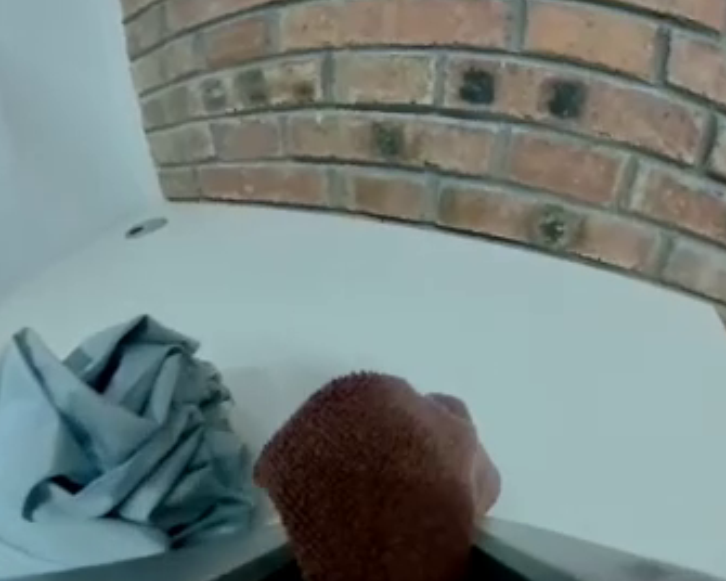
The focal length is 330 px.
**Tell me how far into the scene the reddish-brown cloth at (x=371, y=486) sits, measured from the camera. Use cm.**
approx. 6.1 cm

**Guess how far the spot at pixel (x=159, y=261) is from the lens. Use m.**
approx. 0.362 m

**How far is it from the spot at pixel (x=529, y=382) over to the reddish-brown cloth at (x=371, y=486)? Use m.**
approx. 0.165 m

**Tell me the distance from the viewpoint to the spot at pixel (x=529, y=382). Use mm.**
approx. 188 mm

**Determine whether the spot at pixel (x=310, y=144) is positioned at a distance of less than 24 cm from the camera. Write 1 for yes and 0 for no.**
0

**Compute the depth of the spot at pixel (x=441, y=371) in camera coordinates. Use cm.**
approx. 20.1 cm

